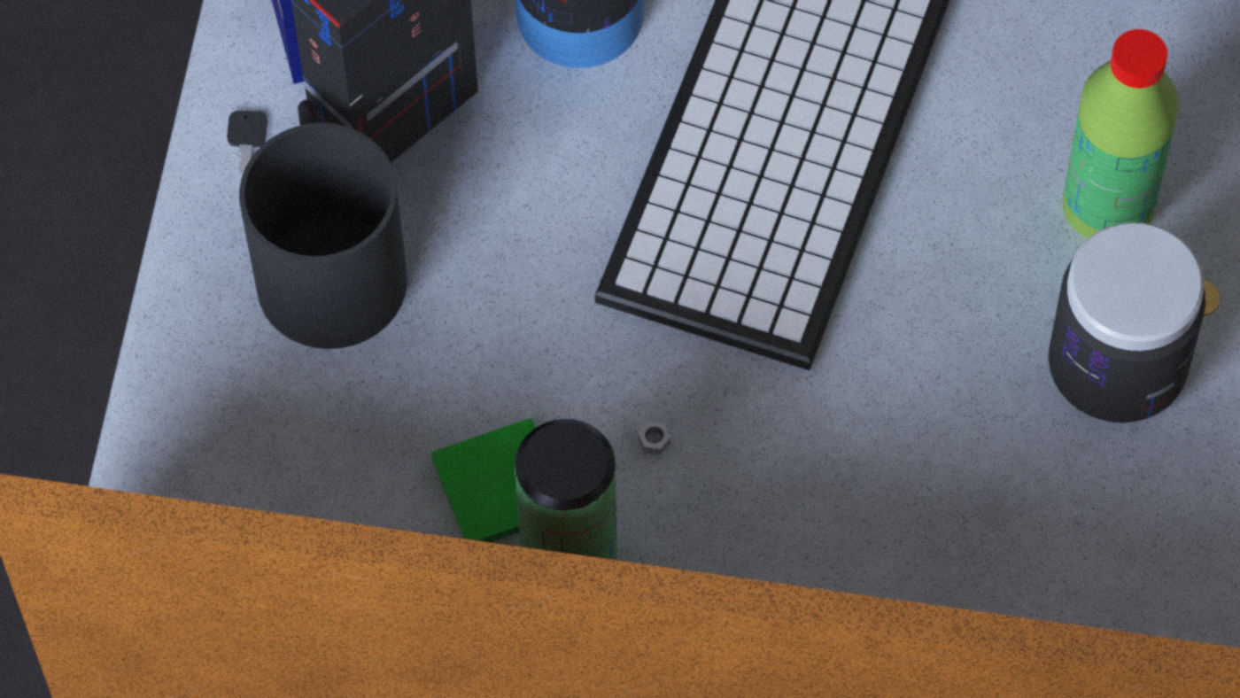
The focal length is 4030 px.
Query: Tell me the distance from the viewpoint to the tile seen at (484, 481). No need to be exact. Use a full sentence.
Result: The camera sees the tile seen at (484, 481) at a depth of 2.3 m.
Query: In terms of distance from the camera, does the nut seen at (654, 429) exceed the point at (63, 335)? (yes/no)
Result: no
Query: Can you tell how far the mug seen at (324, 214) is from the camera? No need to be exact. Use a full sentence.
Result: The mug seen at (324, 214) appears at a camera distance of 2.3 m.
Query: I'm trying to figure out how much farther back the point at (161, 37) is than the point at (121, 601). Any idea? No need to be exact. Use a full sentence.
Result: Behind the point at (121, 601), at a greater camera distance, sits the point at (161, 37), by 1.3 m.
